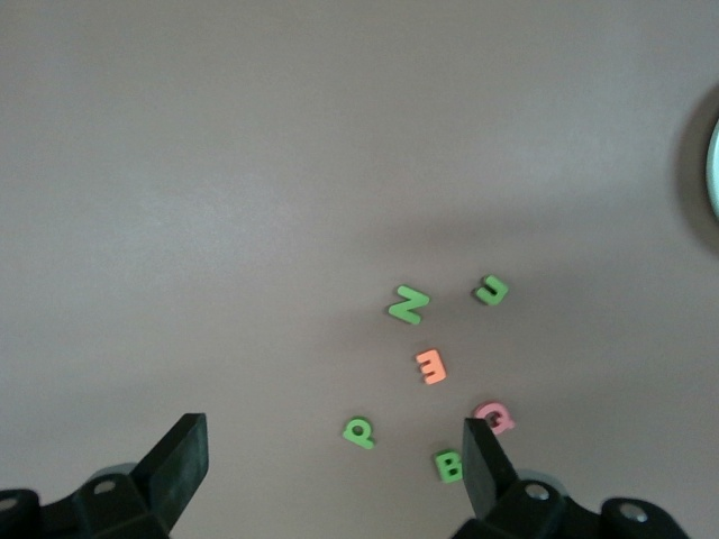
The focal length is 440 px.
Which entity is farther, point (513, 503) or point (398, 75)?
point (398, 75)

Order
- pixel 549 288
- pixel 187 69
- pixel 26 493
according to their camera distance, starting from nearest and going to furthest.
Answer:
pixel 26 493 → pixel 187 69 → pixel 549 288

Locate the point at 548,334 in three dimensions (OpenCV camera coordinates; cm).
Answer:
(18.4, 5.9, 42.9)

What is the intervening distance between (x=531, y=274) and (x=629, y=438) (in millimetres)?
203

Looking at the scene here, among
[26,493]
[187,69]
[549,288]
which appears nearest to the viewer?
[26,493]

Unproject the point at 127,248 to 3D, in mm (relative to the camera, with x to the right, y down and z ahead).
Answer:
(-220, -24, 404)

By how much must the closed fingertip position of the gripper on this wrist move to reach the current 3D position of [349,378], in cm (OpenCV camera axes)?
(-0.2, 4.0, 26.2)

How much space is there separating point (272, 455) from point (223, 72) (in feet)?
1.204

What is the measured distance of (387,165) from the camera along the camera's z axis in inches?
15.98

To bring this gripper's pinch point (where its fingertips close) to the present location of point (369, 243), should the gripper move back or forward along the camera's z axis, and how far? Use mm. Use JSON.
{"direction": "forward", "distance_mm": 249}

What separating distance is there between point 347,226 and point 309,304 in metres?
0.083

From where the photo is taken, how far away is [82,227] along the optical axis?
0.401 metres

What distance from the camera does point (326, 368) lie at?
0.424 meters

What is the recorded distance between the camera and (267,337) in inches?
16.48

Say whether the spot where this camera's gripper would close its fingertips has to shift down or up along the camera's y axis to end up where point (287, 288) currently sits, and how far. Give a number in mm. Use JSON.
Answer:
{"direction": "up", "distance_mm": 49}

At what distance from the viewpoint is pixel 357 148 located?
0.403 meters

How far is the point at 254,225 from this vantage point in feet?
1.335

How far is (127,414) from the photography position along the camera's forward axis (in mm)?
421

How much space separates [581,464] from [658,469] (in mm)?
83

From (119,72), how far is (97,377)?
11.23 inches

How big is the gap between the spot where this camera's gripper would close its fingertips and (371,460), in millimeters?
300

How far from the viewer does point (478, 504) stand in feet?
0.419

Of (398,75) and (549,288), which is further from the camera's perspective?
(549,288)

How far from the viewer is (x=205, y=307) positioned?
0.413m

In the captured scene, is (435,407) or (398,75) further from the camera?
(435,407)

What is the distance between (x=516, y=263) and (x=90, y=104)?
0.421 m

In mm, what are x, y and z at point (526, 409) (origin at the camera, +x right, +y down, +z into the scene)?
(164, 136, 436)
